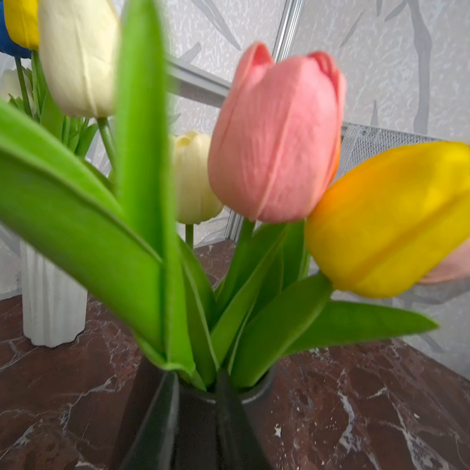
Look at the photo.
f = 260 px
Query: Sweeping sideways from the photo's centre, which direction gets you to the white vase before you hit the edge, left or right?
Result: left
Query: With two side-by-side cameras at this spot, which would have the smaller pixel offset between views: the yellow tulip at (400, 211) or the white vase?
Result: the white vase
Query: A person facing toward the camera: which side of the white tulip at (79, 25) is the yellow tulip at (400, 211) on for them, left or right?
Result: left
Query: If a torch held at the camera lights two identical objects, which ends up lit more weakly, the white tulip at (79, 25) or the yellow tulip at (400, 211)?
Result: the white tulip
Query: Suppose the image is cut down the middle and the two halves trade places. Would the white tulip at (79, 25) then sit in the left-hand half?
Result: no
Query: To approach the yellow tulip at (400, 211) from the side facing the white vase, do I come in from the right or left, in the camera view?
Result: left
